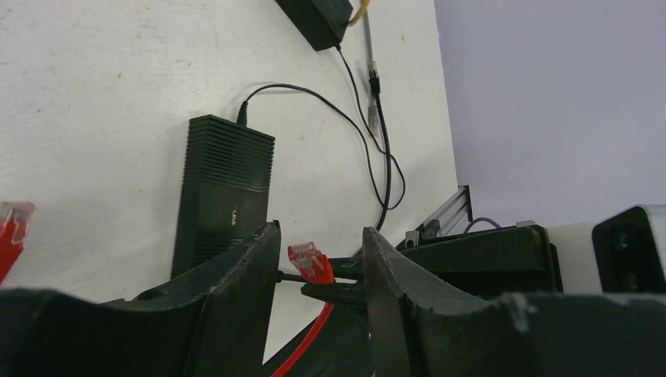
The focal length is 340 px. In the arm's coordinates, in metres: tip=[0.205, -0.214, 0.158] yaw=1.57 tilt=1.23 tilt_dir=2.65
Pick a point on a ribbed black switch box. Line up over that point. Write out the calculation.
Ribbed black switch box: pixel (223, 211)
Where the gripper would land: (153, 227)
Offset right in the image: about 0.038 m
Offset up in the image: about 0.012 m
Image right, in the arm's axes = (cos(yaw), sin(yaw)) = (cos(1.57), sin(1.57)) = (0.001, 1.000)
Image up, in the arm's axes = (-sin(yaw), cos(yaw)) = (-1.000, 0.001)
Move = offset right * image right + offset up * image up = 0.038 * (0.001, 1.000) + 0.012 * (-1.000, 0.001) = (-0.012, 0.038) m
Goal = tip + move = (0.205, -0.214) + (-0.012, 0.038) = (0.193, -0.176) m
Distance to move = sqrt((-0.012)^2 + 0.038^2) = 0.040 m
Lined up before the move (within 0.02 m)? 0.040 >= 0.02, so no
